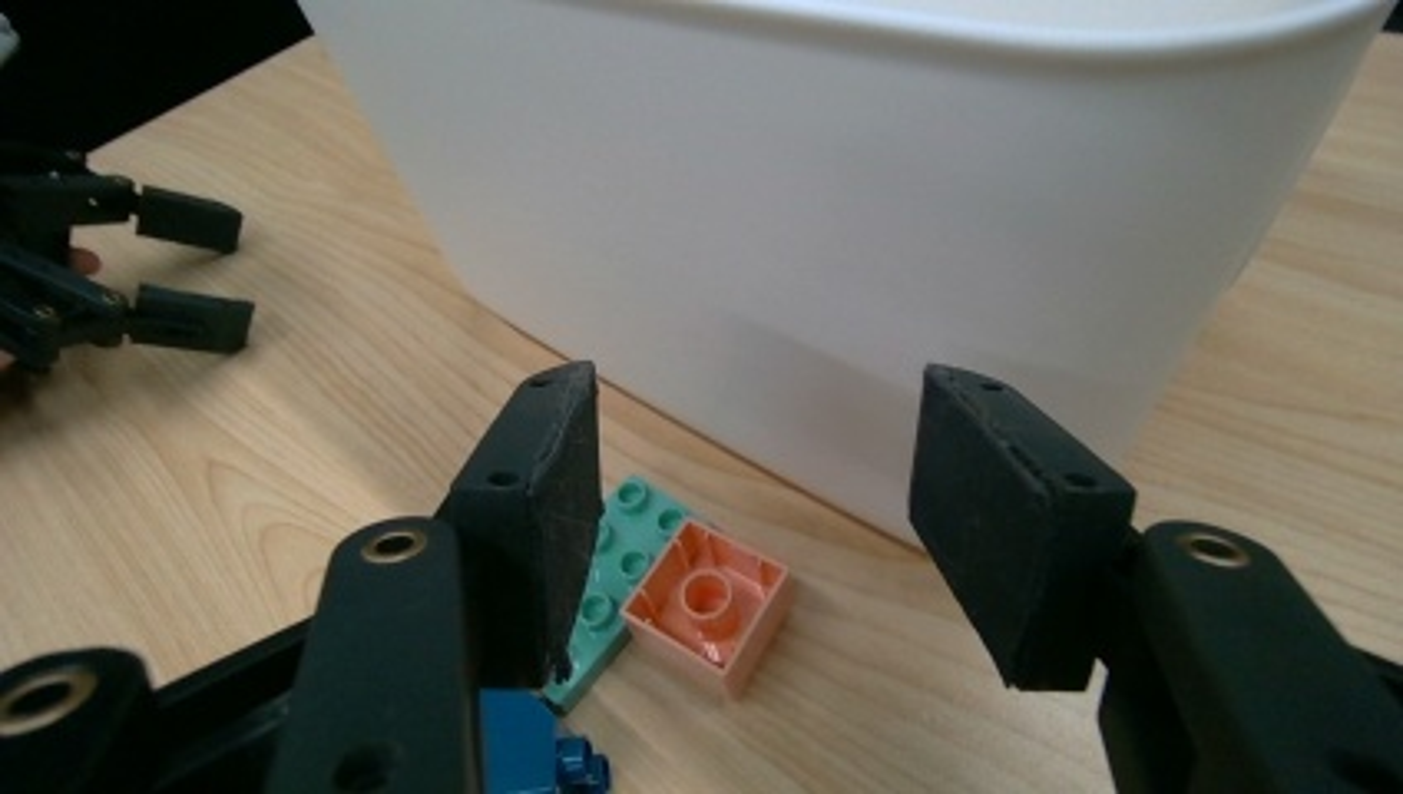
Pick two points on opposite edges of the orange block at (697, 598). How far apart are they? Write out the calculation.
True size ~ 3.5 cm
Edges: (649, 571), (769, 640)
Size in pixels = sqrt((769 - 649)**2 + (640 - 571)**2) = 138 px
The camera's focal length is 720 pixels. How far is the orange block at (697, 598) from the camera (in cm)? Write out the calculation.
Depth = focal length * true size / size in pixels = 720 * 3.5 / 138 = 18.3 cm
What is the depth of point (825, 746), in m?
0.174
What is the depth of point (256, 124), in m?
0.442
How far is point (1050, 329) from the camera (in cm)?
11.1
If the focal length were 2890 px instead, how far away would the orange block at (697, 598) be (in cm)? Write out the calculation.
Depth = focal length * true size / size in pixels = 2890 * 3.5 / 138 = 73.3 cm
